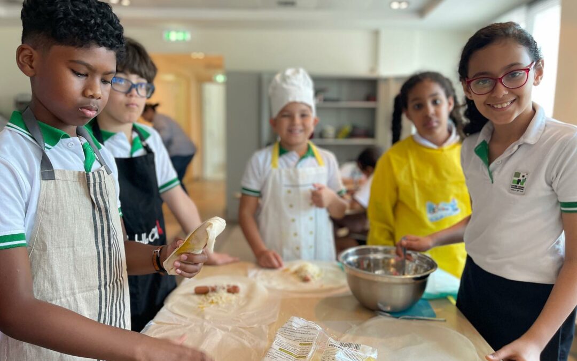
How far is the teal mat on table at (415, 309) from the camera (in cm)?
109.5
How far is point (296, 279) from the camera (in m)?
1.322
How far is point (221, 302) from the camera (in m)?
1.127
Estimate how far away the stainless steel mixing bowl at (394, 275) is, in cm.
104.4
